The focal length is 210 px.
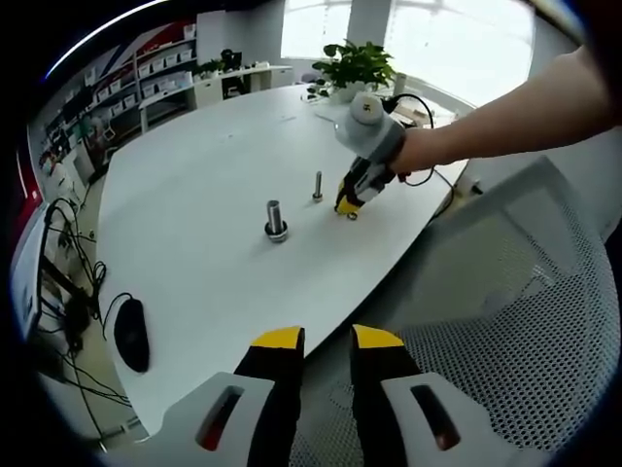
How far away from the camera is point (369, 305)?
0.276 metres

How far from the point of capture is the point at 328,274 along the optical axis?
286 mm

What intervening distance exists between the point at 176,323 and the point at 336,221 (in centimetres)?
30.3

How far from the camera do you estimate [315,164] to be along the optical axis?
1.501ft

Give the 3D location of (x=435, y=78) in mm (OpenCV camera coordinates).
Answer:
(1392, -1966, 1699)

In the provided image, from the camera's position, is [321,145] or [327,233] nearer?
[327,233]

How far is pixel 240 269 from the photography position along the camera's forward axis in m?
0.278

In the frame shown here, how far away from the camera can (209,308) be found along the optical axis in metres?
0.234

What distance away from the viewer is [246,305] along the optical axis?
245mm

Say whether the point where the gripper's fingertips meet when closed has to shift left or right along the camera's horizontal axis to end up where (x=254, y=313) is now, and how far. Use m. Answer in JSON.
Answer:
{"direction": "left", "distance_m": 0.087}

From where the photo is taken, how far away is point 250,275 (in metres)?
0.273

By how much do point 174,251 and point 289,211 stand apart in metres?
0.217

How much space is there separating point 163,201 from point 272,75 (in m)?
3.395

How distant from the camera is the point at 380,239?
33.4 centimetres

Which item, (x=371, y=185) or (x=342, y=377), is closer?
(x=342, y=377)

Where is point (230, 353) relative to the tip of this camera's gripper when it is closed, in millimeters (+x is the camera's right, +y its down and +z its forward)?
(-111, 92, 78)

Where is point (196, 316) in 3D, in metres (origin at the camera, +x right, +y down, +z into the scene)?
(-0.171, 0.108, 0.224)

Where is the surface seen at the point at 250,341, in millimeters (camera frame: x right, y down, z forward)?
(-90, 129, 217)

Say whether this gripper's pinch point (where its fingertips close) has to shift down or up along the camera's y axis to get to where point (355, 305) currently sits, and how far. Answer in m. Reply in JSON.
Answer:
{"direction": "down", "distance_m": 0.040}

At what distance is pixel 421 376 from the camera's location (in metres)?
0.058

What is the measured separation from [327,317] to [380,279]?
0.096 metres

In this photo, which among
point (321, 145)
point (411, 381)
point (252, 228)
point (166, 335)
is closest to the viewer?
point (411, 381)

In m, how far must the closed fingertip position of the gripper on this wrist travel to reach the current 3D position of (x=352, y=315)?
0.152

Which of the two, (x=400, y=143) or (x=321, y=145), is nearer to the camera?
(x=400, y=143)

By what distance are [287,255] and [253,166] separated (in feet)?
0.847

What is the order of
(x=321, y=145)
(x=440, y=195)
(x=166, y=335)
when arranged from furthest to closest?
(x=321, y=145)
(x=440, y=195)
(x=166, y=335)

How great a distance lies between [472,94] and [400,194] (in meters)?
2.533
